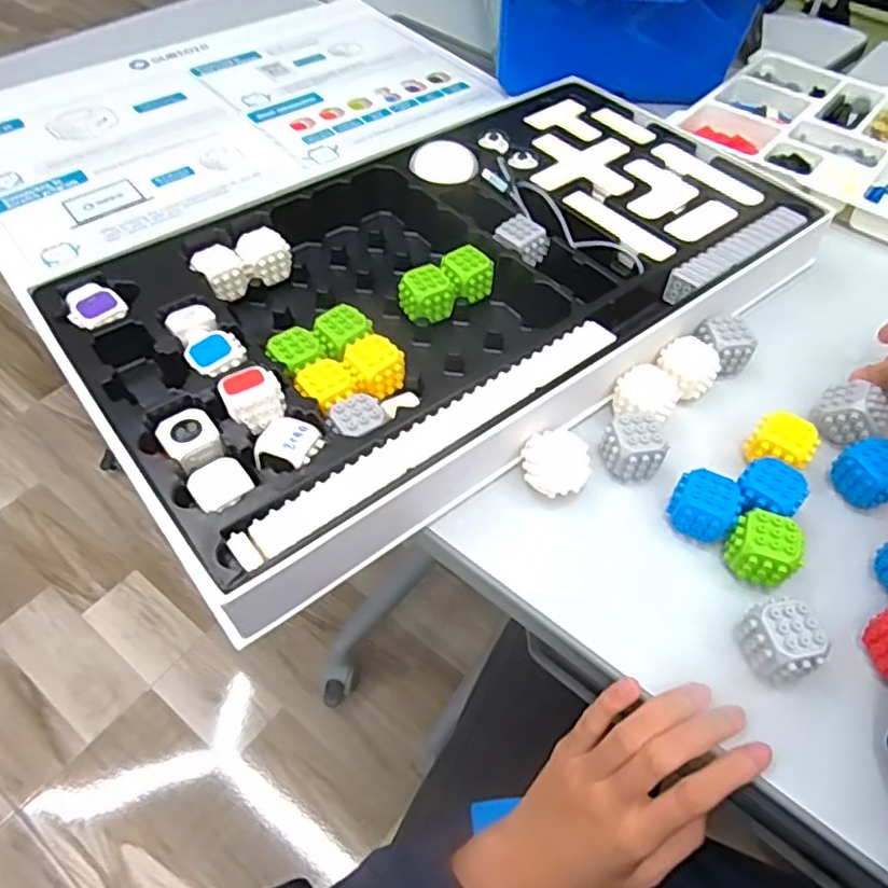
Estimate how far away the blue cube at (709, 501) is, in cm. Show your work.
Edges: (672, 491), (737, 519)
Real span ≈ 4.3 cm
Span in pixels = √((737 − 672)² + (519 − 491)²) = 71 px
Focal length ≈ 660 px
Depth = focal length × real span / span in pixels = 660 × 4.3 / 71 = 40.0 cm
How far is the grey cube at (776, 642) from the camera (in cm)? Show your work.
Edges: (759, 603), (804, 677)
Real span ≈ 4.6 cm
Span in pixels = √((804 − 759)² + (677 − 603)²) = 87 px
Depth = focal length × real span / span in pixels = 660 × 4.6 / 87 = 34.9 cm
